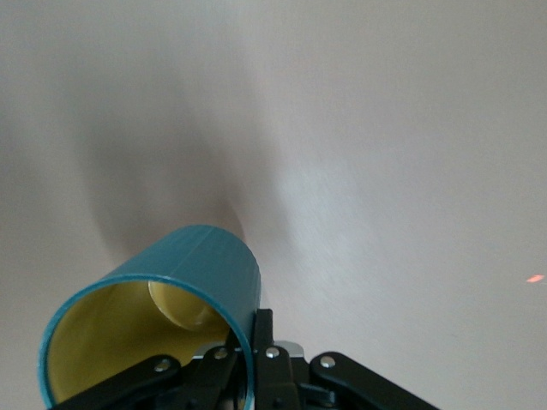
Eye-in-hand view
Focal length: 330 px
Answer this for the image: the spot at (526, 372) closer to the camera than the spot at (74, 65)?
(1) Yes
(2) No
Answer: (2)
Tell me the distance from the viewpoint to the spot at (427, 111).
(1) 0.404 meters
(2) 0.237 meters
(3) 0.139 meters
Answer: (2)
I'd like the distance from the camera to the spot at (496, 168).
(1) 0.244 meters
(2) 0.164 meters
Answer: (1)
the depth at the spot at (59, 252)?
(1) 0.236 meters
(2) 0.050 meters
(3) 0.513 meters
(4) 0.109 meters
Answer: (1)
How far away from the viewer does the spot at (103, 17) sit?
(1) 0.374 meters
(2) 0.131 meters
(3) 0.633 meters
(4) 0.221 meters
Answer: (4)
What is the distance between the camera and the spot at (7, 203)?
(1) 0.592 meters
(2) 0.145 meters
(3) 0.370 meters
(4) 0.231 meters
Answer: (4)
